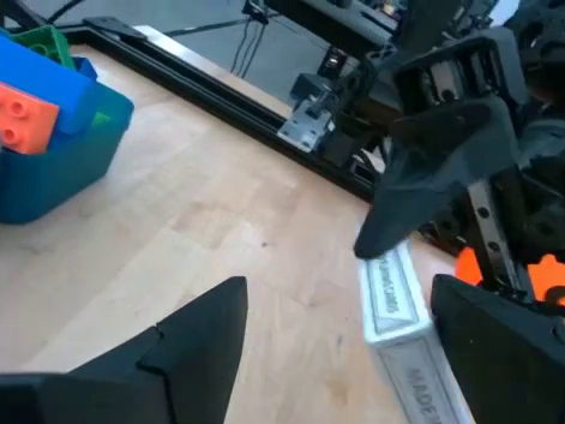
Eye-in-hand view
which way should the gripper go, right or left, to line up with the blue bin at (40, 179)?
left
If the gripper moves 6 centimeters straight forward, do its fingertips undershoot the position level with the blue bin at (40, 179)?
yes
